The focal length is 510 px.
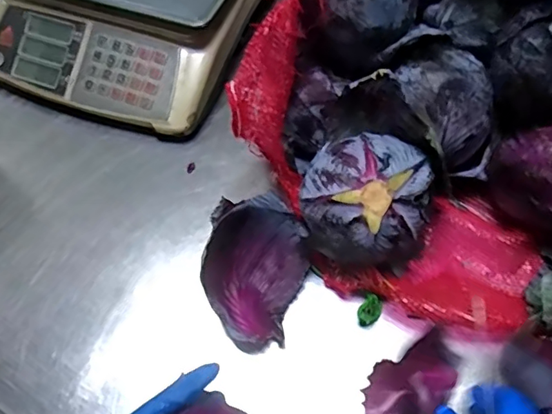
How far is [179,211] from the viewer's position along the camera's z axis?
608mm

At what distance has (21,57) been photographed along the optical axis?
2.267ft

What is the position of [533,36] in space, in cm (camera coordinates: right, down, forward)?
(23.4, -15.5, 46.7)

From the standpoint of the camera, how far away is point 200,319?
0.556 m

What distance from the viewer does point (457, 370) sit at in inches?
19.09

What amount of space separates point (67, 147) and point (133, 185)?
110 mm

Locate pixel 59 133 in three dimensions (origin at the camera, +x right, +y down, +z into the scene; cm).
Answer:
(-28.3, -9.6, 67.1)

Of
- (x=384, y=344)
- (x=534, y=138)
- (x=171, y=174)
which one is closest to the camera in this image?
(x=534, y=138)

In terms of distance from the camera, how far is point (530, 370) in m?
0.402

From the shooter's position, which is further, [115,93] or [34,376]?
[115,93]

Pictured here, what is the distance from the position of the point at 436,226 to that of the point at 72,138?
0.463m

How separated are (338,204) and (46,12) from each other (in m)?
0.501

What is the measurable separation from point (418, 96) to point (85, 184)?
1.316 ft

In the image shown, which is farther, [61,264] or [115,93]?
[115,93]

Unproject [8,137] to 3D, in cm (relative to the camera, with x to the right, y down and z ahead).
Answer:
(-34.1, -8.8, 65.7)

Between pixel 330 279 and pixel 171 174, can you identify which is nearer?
pixel 330 279

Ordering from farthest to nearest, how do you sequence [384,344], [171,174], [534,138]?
[171,174]
[384,344]
[534,138]

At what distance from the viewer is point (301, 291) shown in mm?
558

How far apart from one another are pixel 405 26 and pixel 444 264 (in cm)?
25.0

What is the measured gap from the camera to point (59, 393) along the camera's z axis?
0.497m

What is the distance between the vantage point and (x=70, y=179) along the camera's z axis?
2.074ft

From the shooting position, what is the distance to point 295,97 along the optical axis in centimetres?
54.9

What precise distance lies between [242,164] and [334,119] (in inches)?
5.83
